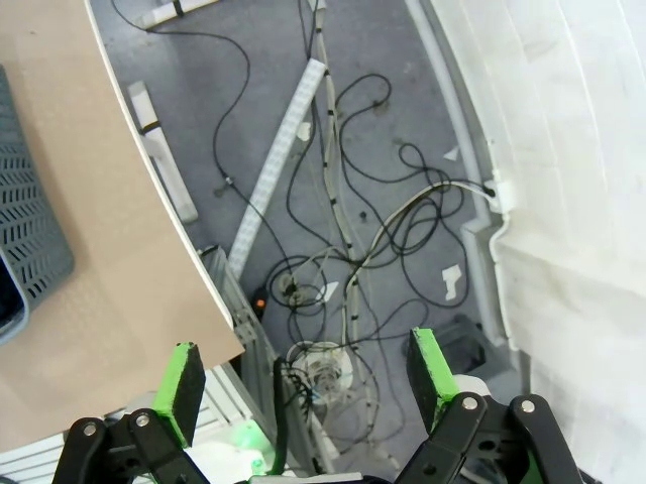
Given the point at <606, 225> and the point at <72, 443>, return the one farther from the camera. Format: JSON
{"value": "point at <606, 225>"}
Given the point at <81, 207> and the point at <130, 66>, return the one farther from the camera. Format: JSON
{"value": "point at <130, 66>"}
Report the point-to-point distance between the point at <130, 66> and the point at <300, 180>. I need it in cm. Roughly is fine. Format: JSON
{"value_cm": 74}
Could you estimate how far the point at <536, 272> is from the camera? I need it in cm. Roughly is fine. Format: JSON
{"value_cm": 114}
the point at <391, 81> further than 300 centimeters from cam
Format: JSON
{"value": false}
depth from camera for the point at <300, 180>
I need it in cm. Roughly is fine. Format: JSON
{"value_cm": 124}
